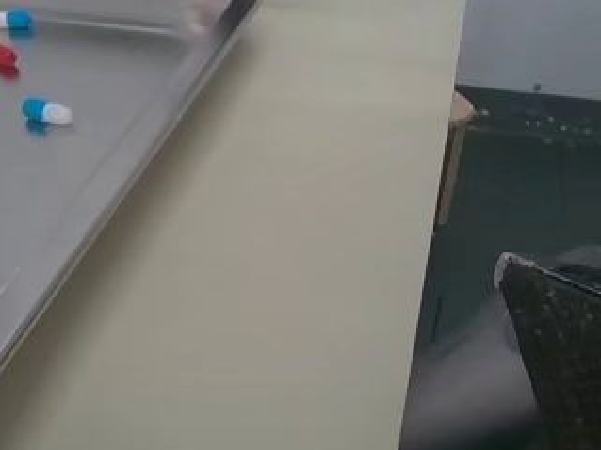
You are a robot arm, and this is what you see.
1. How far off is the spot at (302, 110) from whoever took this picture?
27 centimetres
